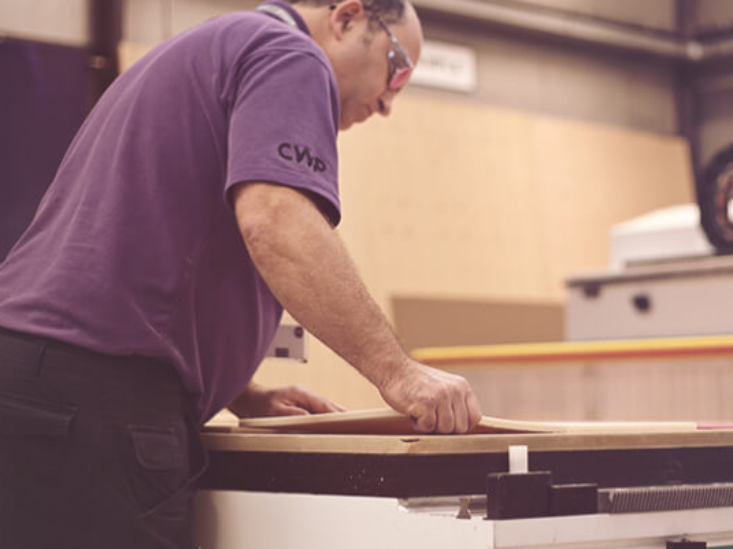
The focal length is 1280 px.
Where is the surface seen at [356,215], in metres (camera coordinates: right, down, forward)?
(-0.04, -0.25, 5.53)

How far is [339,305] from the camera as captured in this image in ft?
4.88

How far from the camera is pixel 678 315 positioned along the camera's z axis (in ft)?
13.1

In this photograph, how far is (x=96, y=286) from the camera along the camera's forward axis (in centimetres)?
155

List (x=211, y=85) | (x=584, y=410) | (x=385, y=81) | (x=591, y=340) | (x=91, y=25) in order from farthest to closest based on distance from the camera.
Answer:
(x=91, y=25)
(x=591, y=340)
(x=584, y=410)
(x=385, y=81)
(x=211, y=85)

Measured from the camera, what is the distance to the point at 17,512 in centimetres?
151

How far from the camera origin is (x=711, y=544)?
1.46 metres

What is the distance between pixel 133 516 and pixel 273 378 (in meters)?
3.51

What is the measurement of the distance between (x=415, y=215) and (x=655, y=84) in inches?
88.3

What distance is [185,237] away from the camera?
5.22ft

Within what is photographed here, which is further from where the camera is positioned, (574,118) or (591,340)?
(574,118)

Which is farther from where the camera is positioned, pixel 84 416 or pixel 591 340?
pixel 591 340

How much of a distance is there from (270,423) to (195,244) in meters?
0.30

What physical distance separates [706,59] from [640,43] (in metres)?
0.55

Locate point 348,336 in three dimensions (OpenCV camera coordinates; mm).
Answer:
(-21, 72, 1493)

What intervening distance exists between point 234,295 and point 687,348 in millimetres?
1849

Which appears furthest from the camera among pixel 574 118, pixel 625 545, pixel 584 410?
pixel 574 118

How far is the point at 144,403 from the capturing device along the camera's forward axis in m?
1.54

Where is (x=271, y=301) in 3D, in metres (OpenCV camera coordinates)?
(-0.13, 0.04, 1.73)

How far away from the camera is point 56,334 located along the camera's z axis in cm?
152

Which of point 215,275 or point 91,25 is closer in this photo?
point 215,275

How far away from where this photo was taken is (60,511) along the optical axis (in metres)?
1.50

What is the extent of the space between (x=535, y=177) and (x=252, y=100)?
484 cm
